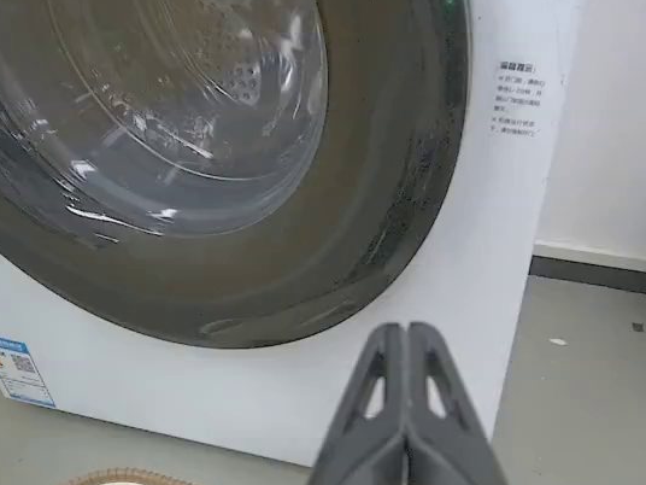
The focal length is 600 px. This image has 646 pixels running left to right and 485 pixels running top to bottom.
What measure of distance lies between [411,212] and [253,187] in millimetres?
165

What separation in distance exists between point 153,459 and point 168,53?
0.467 metres

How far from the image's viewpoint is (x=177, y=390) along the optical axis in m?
0.655

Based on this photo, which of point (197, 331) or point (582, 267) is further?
point (582, 267)

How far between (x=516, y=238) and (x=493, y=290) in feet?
0.169

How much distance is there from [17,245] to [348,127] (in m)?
0.343

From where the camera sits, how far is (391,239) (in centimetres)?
41.6

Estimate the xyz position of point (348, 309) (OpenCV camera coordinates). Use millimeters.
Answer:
(21, 52, 460)

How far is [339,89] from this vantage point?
0.390m

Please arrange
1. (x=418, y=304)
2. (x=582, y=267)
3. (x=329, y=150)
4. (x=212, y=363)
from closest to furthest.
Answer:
(x=329, y=150)
(x=418, y=304)
(x=212, y=363)
(x=582, y=267)

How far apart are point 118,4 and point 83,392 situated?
44.1 centimetres

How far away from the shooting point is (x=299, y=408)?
60.7 cm

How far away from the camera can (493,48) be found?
369 millimetres

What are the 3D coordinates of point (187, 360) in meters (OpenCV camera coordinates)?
(-0.137, 0.121, 0.622)

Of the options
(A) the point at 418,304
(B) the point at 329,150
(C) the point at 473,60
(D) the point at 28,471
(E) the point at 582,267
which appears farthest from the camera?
(E) the point at 582,267

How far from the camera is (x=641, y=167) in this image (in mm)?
851

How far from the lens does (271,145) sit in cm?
50.0

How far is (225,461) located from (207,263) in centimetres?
31.1

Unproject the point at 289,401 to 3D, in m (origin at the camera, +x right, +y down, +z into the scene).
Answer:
(-0.033, 0.163, 0.605)

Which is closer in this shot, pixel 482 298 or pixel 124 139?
pixel 482 298

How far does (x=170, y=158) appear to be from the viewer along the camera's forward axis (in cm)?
54.2

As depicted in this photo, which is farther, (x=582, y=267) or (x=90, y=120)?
(x=582, y=267)

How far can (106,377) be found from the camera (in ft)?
2.235
